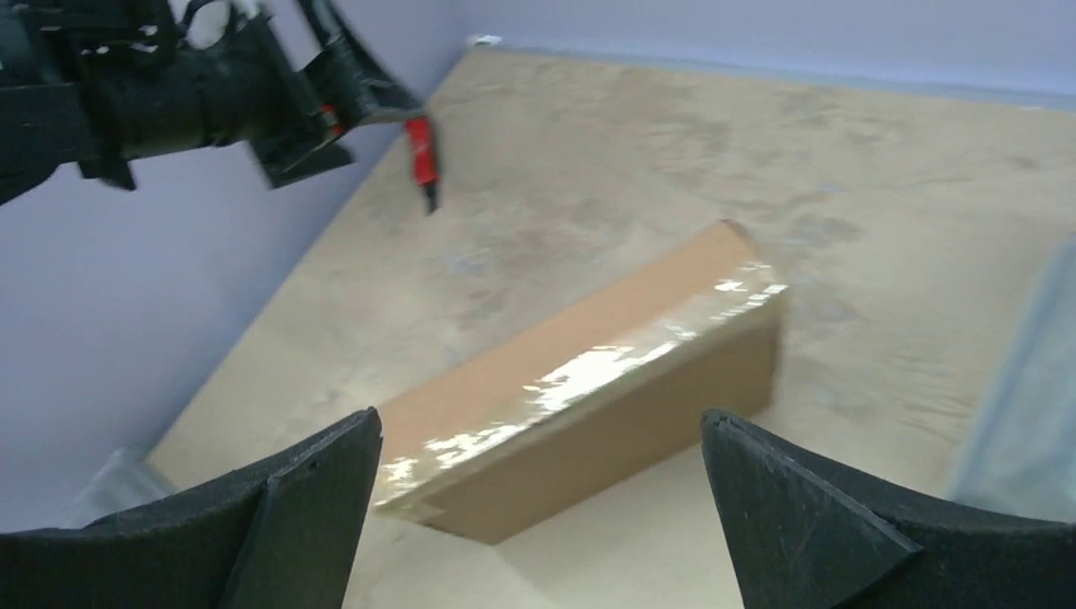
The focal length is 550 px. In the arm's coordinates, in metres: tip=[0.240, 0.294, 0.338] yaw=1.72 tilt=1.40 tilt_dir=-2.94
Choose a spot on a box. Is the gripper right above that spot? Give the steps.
Box: pixel (576, 402)
Where the gripper would land: (675, 573)
Offset right in the picture ≈ -0.025 m
Offset up in the picture ≈ 0.063 m
Picture right, in the arm's axes = (cos(yaw), sin(yaw)) = (cos(1.72), sin(1.72)) = (-0.149, 0.989)
Picture up, in the arm's axes = (-sin(yaw), cos(yaw)) = (-0.989, -0.149)
Move = offset right × picture right + offset up × picture up = -0.025 × (-0.149, 0.989) + 0.063 × (-0.989, -0.149) = (-0.059, -0.034) m
New position = tip + move = (0.240, 0.294) + (-0.059, -0.034) = (0.181, 0.260) m
Length of the move = √((-0.059)² + (-0.034)²) = 0.068 m
Lined up (within 0.02 m)? 0.068 ≥ 0.02, so no
